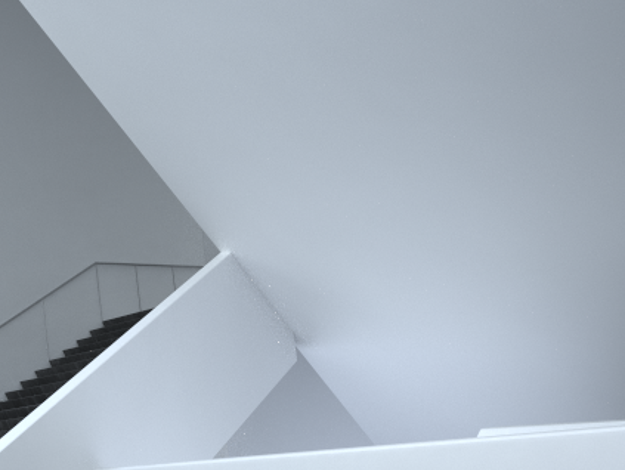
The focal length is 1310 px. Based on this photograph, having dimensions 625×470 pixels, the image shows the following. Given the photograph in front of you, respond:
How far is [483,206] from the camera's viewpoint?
1305 cm

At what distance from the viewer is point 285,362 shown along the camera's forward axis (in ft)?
61.3

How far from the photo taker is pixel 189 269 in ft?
86.7

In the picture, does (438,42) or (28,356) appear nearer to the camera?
(438,42)

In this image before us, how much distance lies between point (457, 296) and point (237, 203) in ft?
9.80

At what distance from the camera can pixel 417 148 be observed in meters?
12.8

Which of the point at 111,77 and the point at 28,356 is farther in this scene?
the point at 28,356

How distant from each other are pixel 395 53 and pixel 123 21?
3.52m

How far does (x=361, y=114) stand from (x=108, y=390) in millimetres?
4341

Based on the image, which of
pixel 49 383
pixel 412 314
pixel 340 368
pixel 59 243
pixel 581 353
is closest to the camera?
pixel 581 353

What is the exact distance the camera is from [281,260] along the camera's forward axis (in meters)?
17.0

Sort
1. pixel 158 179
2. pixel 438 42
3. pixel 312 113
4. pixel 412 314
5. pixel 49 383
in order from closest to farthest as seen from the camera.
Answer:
pixel 438 42 → pixel 312 113 → pixel 412 314 → pixel 49 383 → pixel 158 179

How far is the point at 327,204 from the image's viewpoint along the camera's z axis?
14.9m

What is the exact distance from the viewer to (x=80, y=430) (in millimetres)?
13880

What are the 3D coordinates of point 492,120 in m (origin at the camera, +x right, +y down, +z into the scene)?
(1.55, -0.99, 11.69)

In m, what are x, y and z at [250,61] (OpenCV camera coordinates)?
(-0.62, -1.72, 13.05)

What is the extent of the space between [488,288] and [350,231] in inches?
67.1

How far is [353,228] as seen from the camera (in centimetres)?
1504

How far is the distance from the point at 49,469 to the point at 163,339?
9.50 ft

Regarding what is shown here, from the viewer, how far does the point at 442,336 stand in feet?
53.5

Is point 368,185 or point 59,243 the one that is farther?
point 59,243

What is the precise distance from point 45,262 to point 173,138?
8184mm

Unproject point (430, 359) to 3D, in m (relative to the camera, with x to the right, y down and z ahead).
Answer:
(1.51, 1.61, 17.16)
